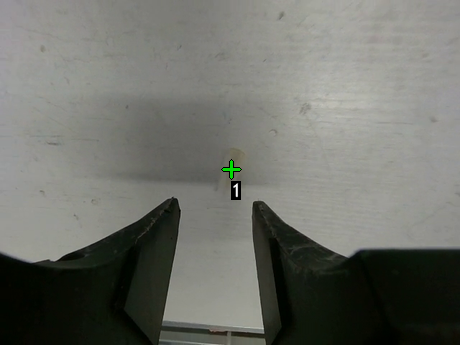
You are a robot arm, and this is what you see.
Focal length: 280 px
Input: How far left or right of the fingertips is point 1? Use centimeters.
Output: It comes to 0.9 cm to the right.
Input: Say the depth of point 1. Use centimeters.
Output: Estimated at 16.6 cm.
